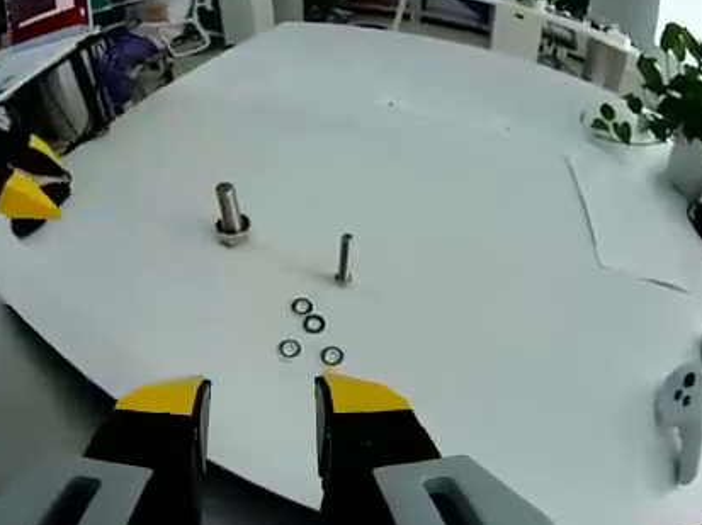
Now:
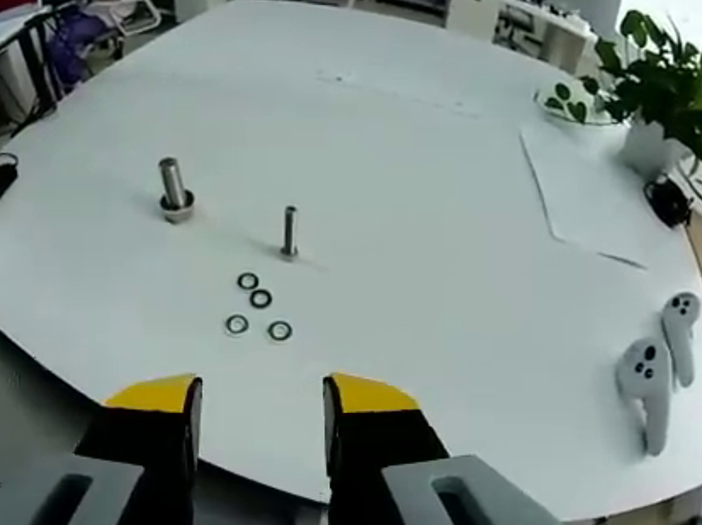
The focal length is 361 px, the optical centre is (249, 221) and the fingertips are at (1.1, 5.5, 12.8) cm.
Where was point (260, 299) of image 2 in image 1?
[313, 324]
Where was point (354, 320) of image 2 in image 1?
[404, 346]
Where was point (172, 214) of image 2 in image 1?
[228, 238]
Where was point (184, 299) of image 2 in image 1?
[238, 323]
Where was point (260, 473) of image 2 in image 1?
[290, 491]
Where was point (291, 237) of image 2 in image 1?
[346, 263]
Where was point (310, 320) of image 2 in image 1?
[361, 345]
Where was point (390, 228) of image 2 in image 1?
[441, 255]
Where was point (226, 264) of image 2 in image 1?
[280, 289]
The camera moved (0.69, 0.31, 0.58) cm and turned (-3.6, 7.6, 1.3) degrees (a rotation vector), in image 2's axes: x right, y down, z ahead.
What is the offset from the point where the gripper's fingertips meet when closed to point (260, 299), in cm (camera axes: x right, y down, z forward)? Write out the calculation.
Match in image 1: (313, 324)
Lens distortion: small
Without the rotation = (313, 324) rotated by (3.6, -7.6, -1.3) degrees = (266, 298)
Disparity in x = 266 - 260 = 6 px, too small to triangulate
Depth ≈ 30.0 cm
Right of the camera ≈ 0.9 cm
Down from the camera ≈ 6.7 cm
Offset = (right, down, depth) - fingertips = (0.9, 6.7, 30.0) - (1.1, 5.5, 12.8) = (-0.2, 1.2, 17.2) cm
Would closing now pinch that exact spot? no
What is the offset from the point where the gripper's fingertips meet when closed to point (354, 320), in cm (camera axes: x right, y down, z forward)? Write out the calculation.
Match in image 1: (404, 346)
Lens distortion: too large to triangulate
Depth ≈ 28.1 cm
Right of the camera ≈ 8.7 cm
Down from the camera ≈ 8.2 cm
Offset = (right, down, depth) - fingertips = (8.7, 8.2, 28.1) - (1.1, 5.5, 12.8) = (7.6, 2.7, 15.3) cm
Would closing now pinch that exact spot? no
